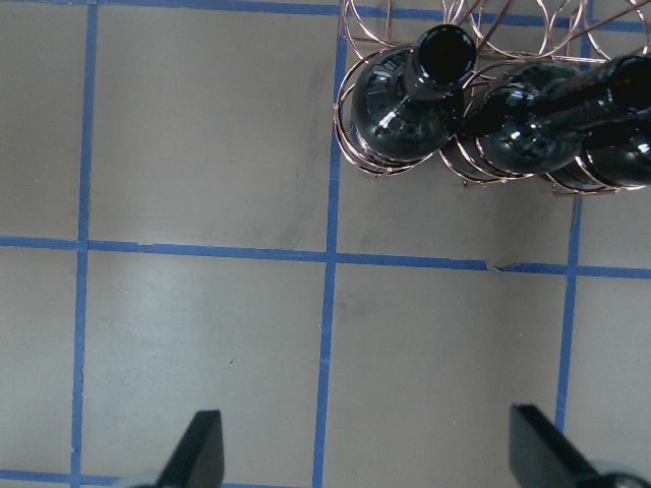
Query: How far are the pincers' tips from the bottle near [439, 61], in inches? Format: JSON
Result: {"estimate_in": 5.9}
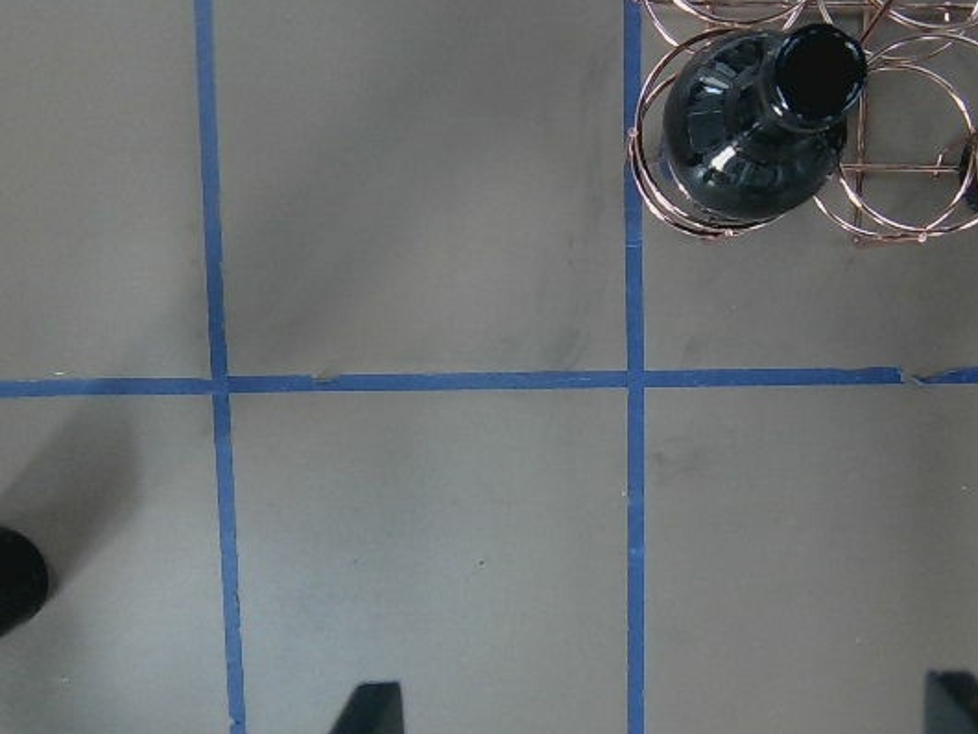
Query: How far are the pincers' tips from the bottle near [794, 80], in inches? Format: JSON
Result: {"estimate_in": 6.5}
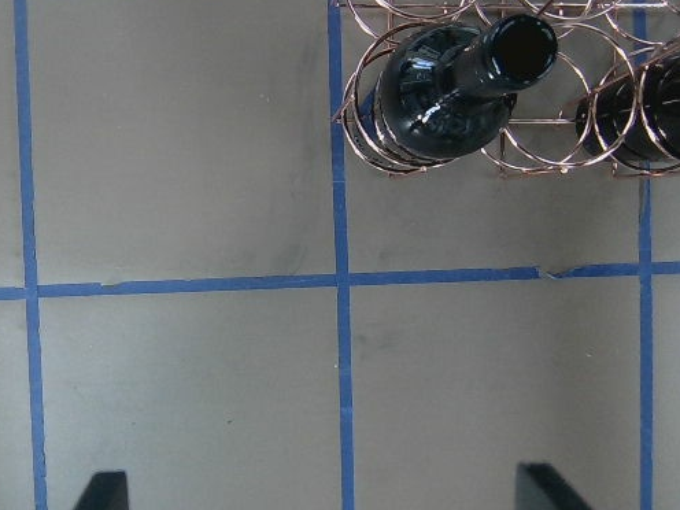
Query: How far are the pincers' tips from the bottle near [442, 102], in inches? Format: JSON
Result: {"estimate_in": 8.3}
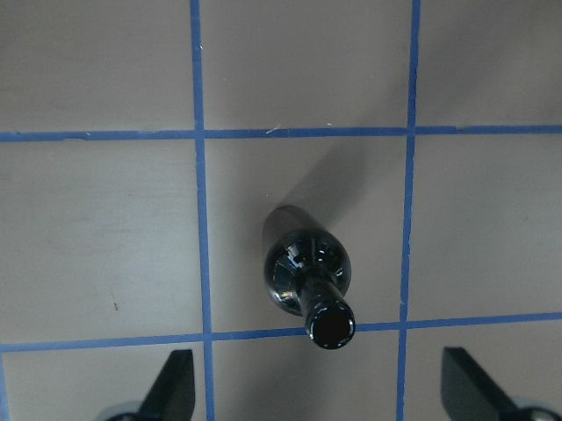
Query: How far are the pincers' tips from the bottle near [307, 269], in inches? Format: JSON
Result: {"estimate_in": 5.3}
